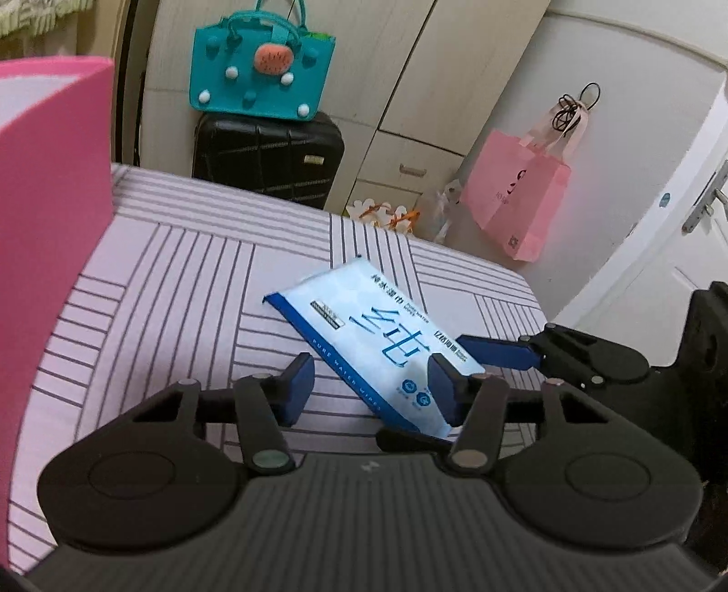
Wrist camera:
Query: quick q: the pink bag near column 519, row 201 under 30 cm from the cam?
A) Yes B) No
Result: B)
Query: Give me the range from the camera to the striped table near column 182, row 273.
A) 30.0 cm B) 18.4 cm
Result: B)
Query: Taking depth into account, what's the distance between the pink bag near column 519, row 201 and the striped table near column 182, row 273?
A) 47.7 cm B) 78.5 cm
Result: B)
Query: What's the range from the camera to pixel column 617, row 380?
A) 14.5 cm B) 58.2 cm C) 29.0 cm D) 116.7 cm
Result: A)
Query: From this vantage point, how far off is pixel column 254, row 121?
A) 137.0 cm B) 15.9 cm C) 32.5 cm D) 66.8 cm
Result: D)
